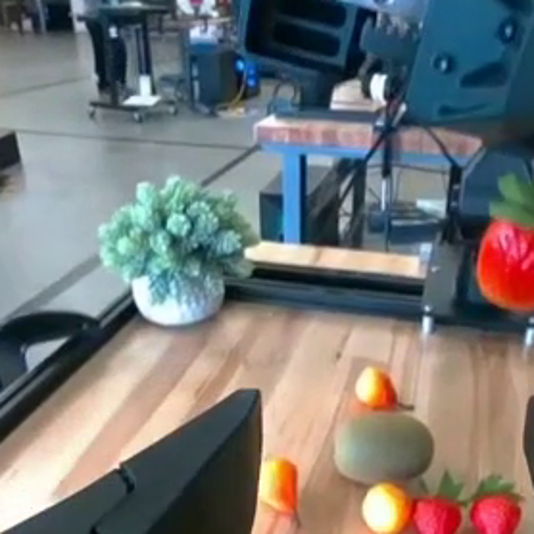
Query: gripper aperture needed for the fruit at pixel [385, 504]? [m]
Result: The fruit at pixel [385, 504]: about 0.032 meters.
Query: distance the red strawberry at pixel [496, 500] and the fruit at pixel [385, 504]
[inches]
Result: It's about 2.9 inches.
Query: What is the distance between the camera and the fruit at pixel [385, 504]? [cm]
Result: Close to 40.6 centimeters.
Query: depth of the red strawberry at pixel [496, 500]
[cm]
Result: 40.8 centimeters or so.
